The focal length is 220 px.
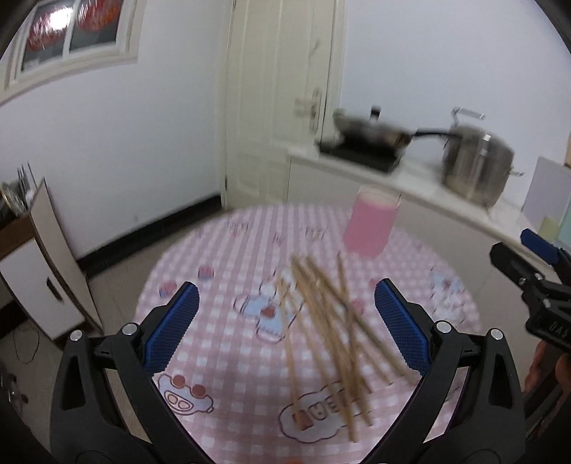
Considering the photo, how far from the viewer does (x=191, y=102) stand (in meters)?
1.321

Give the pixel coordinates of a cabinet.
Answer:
(39, 264)

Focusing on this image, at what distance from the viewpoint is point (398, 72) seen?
2.480ft

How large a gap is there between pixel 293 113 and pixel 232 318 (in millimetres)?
1202

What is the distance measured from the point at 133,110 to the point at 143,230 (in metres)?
0.857

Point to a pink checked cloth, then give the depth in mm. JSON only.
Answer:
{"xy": [228, 357], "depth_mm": 211}

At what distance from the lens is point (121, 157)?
1.074 m

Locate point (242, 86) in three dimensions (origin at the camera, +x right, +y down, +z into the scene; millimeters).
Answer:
(-314, -938, 1322)

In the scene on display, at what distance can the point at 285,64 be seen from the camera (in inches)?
42.24

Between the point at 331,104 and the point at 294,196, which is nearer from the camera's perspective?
the point at 294,196

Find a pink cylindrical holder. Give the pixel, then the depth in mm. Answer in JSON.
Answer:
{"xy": [369, 225], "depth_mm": 358}

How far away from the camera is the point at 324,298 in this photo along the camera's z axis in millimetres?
301

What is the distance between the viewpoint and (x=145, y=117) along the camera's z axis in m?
1.099

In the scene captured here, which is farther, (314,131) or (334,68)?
(314,131)

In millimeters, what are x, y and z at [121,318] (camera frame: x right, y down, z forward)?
(-921, 547, 880)

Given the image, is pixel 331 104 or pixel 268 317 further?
pixel 331 104

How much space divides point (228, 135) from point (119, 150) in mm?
838

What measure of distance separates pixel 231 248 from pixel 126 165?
1.265 m

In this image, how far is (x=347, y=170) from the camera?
630mm

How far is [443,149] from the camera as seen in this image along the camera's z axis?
0.788m
